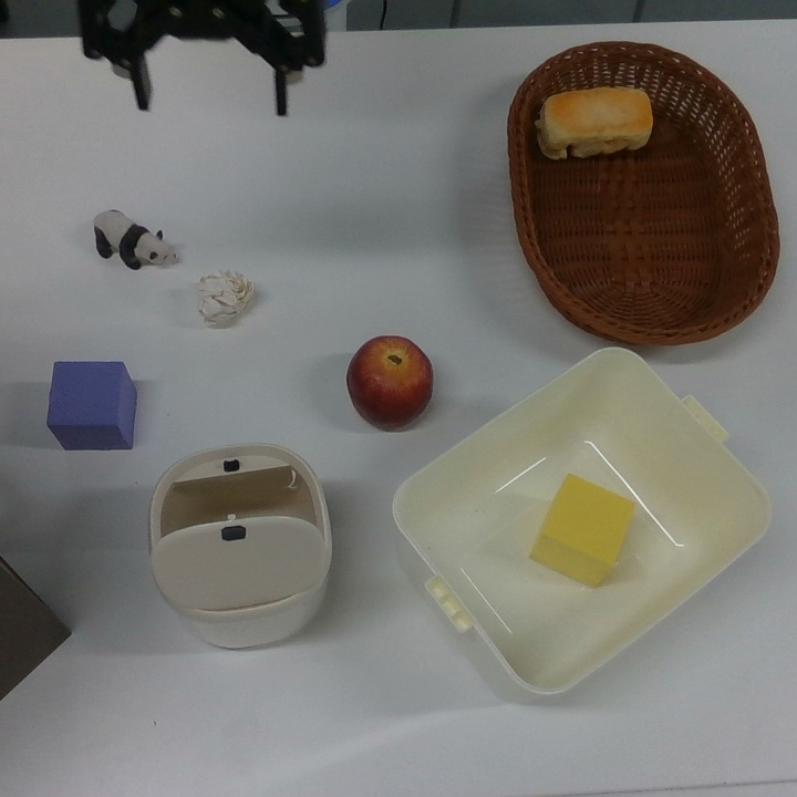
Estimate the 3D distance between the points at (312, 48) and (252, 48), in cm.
3.6
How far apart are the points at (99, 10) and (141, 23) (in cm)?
2.7
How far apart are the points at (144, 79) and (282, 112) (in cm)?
9.2
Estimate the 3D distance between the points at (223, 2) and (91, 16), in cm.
8.1
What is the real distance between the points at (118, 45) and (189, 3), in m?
0.063
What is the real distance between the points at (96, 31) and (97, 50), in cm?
1.4
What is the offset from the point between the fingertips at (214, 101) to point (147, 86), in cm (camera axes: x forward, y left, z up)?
-1.0, 4.3, 0.7
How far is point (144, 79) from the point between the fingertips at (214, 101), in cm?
4.8
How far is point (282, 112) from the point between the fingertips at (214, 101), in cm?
4.9
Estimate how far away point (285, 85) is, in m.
0.634
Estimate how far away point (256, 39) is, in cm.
59.4
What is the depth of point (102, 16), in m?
0.593
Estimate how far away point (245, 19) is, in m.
0.589
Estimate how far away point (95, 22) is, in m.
0.594
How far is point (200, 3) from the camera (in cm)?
58.0
